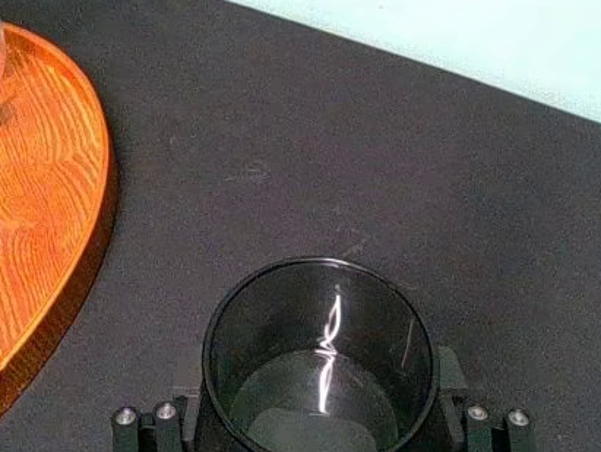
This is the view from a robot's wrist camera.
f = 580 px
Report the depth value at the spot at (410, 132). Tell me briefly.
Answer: I'd say 32.2 cm.
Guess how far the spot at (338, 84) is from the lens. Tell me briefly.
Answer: Its depth is about 34.9 cm.
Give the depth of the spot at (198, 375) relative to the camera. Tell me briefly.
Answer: Around 17.0 cm.
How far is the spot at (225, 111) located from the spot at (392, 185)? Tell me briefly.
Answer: About 10.7 cm, straight-line.
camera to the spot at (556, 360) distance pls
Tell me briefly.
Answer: The depth is 23.5 cm.
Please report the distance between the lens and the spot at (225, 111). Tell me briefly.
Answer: It's roughly 33.0 cm from the lens.
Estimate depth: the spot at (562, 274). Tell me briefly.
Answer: About 26.2 cm from the camera.
